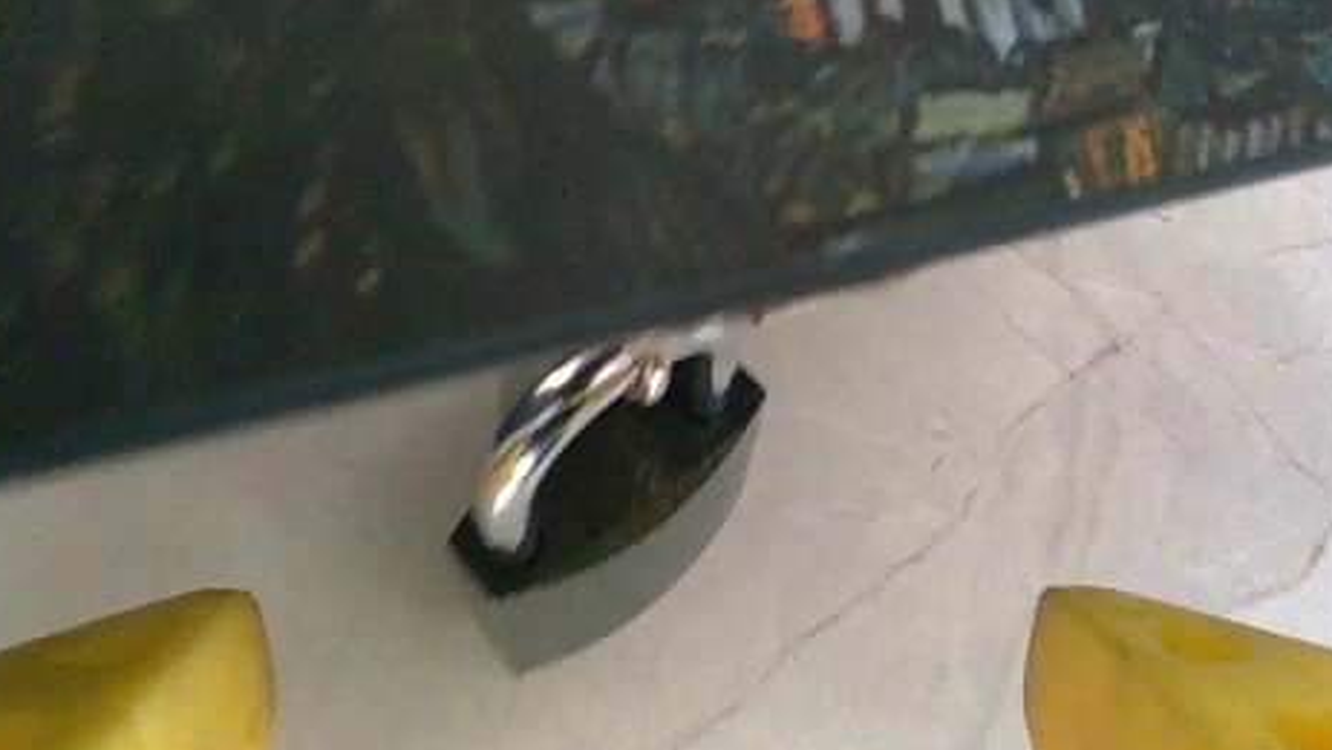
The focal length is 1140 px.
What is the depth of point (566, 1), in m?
0.051
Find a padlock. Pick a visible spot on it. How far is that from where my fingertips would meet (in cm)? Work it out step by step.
Where the fingertips would meet: at (647, 654), depth: about 9.3 cm
Padlock: at (612, 480), depth: about 9.8 cm
Ahead = object depth - fingertip depth = 9.8 - 9.3 = 0.5 cm
Right of the fingertips: about -0.3 cm
Down from the fingertips: about -1.3 cm
Straight-line distance = sqrt(ahead^2 + right^2 + down^2) = sqrt(0.5^2 + (-0.3)^2 + (-1.3)^2) = 1.4 cm
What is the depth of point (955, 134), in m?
0.060
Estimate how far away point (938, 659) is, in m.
0.146
